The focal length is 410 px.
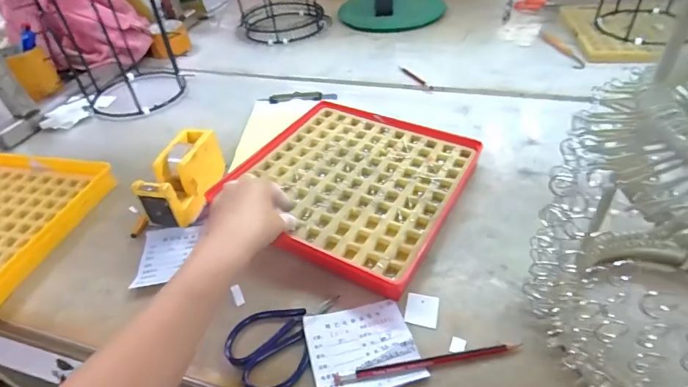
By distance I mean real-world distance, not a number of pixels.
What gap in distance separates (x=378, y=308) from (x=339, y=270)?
0.06 metres

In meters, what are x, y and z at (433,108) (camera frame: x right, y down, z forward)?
(0.154, -0.145, 0.701)

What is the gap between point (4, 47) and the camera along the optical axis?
2.708 feet

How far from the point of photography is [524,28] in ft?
2.89

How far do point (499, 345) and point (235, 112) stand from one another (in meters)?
0.59

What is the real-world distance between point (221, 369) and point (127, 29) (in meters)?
0.77

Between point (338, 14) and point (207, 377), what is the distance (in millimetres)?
879

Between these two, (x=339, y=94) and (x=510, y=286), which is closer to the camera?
(x=510, y=286)

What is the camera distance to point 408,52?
84.6 centimetres

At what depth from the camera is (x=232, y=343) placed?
0.40 m

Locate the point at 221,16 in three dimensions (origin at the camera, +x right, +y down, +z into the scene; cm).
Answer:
(-32.9, -47.4, 109.6)

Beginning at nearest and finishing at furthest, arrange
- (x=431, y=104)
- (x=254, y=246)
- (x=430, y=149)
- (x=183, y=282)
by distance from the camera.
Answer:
(x=183, y=282) < (x=254, y=246) < (x=430, y=149) < (x=431, y=104)

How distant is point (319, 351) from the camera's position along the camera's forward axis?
382 mm

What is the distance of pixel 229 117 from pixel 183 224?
289 mm

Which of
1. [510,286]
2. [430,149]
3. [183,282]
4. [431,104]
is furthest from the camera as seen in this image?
[431,104]

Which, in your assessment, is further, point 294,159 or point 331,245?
point 294,159

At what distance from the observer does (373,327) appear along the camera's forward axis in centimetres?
40.0

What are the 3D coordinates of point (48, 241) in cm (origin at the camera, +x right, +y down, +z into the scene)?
(-37.2, 6.1, 51.6)

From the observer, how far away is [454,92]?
2.321 feet

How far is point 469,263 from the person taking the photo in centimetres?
45.2

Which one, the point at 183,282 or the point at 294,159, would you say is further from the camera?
the point at 294,159

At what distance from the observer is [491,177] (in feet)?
1.81

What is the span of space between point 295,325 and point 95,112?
617 mm
